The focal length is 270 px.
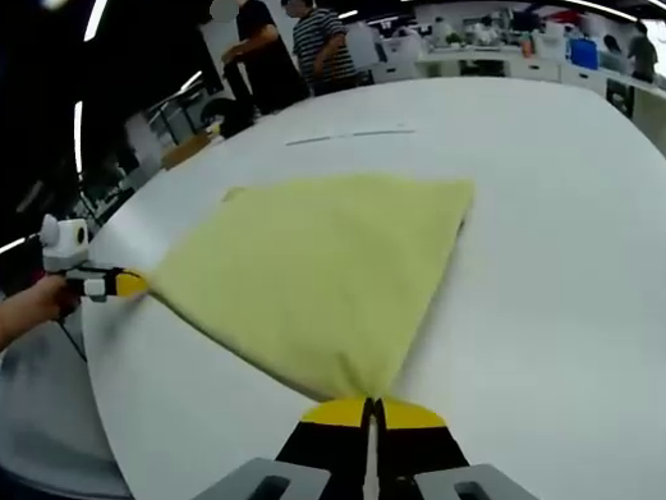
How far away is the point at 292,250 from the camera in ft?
0.760

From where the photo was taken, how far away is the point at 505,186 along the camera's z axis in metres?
0.218

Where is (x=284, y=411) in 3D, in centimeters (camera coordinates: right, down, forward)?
(-3.1, 9.2, 13.6)

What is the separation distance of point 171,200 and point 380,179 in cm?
62.0

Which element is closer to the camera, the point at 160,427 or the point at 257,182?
the point at 160,427

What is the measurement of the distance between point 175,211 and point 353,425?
23.71 inches

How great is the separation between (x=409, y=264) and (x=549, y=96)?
2.128ft

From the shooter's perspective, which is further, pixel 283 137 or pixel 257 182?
pixel 283 137

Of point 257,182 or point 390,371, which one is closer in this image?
point 390,371

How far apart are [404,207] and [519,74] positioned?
218.9cm

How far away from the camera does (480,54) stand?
1.698 meters

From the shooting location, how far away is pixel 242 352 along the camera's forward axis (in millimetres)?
174

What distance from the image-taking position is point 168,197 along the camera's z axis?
0.704 metres

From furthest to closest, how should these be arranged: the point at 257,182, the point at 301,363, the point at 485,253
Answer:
the point at 257,182, the point at 485,253, the point at 301,363

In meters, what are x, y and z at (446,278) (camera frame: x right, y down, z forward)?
(0.074, 0.018, 0.166)

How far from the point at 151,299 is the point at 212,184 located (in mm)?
337

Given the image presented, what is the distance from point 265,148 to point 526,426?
67.4cm

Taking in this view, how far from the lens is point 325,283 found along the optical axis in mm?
186

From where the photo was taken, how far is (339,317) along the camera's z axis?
0.160 meters

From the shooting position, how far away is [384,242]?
0.197m

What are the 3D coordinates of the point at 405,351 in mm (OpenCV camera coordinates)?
(38, 53, 132)

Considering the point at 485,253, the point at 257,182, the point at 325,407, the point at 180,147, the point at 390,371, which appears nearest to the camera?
the point at 325,407

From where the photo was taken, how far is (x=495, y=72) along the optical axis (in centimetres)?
331.3
